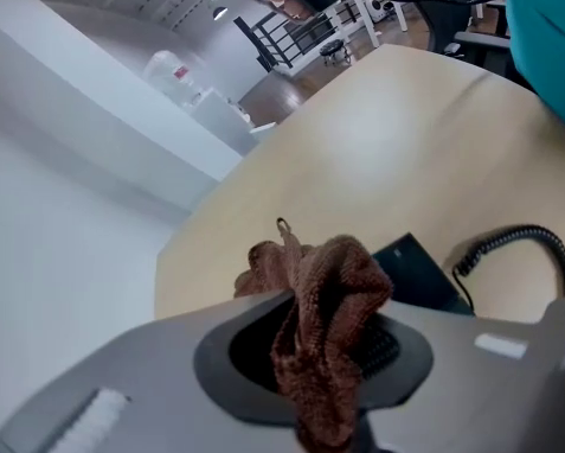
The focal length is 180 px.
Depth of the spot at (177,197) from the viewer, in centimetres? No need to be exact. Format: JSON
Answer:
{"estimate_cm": 83}
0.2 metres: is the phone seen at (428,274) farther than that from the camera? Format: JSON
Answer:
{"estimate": false}
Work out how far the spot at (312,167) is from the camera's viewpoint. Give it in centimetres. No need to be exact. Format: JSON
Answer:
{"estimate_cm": 27}
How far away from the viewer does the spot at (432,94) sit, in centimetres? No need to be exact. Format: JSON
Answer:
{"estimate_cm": 16}
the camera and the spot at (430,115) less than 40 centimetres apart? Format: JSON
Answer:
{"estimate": true}
